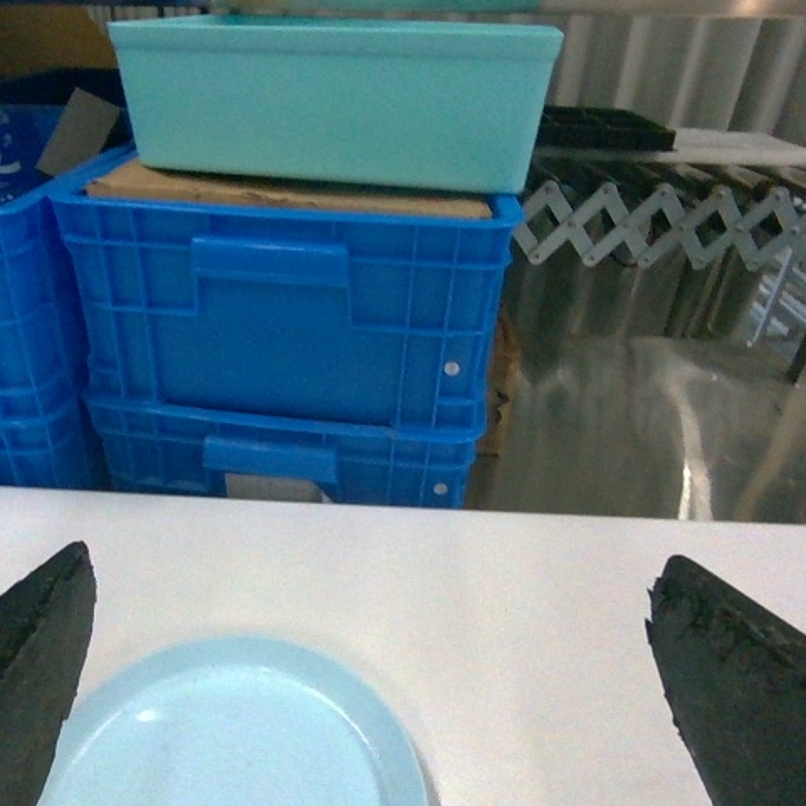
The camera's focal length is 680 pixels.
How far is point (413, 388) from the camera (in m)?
0.490
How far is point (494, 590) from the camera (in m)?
0.435
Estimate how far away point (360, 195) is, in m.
0.494
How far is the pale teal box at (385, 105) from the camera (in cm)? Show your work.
Real size ≈ 29.8 cm
Edges: (126, 97), (542, 110)
Size in pixels = √((542 − 126)² + (110 − 97)²) = 416 px
Distance = focal length × real size / size in pixels = 680 × 29.8 / 416 = 48.7 cm
